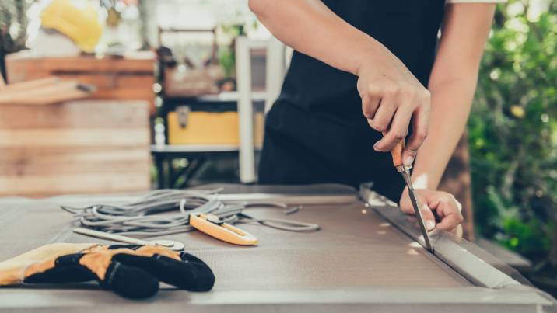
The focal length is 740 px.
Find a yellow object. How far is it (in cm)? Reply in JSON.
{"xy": [211, 128], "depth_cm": 272.0}
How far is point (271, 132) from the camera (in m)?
1.53
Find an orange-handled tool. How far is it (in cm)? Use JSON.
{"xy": [411, 189], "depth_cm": 111.5}
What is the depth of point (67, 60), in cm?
233.4
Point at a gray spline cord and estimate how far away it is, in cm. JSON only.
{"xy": [175, 213], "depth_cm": 124.8}
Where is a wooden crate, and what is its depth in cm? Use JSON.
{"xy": [91, 72], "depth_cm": 234.8}
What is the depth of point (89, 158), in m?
1.96
